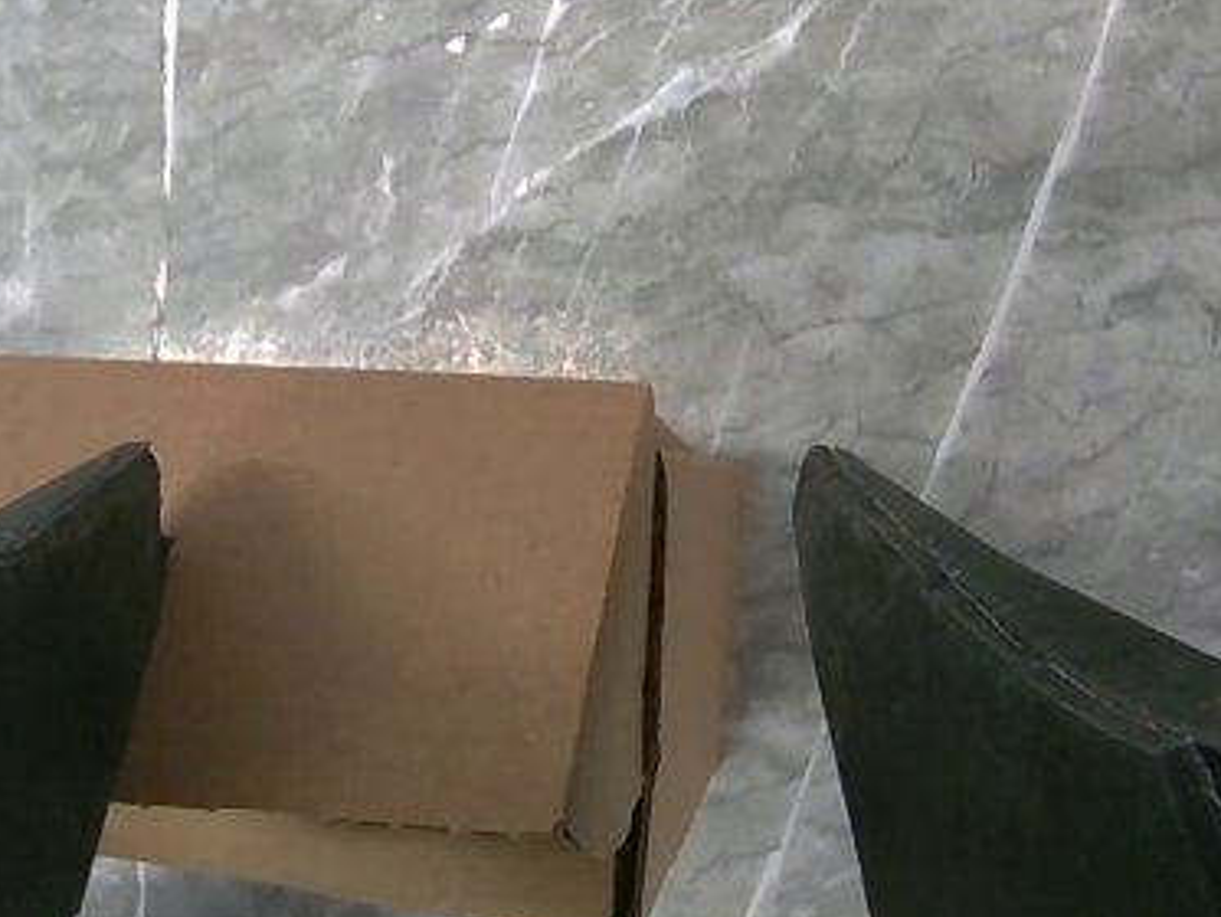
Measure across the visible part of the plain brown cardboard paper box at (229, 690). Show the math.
Physical size ≈ 6.7 cm
Edges: (208, 870), (267, 369)
Apparent size = √((267 - 208)² + (870 - 369)²) = 504 px
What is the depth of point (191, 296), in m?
0.289
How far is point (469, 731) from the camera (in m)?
0.132
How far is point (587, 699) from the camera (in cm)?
13.2
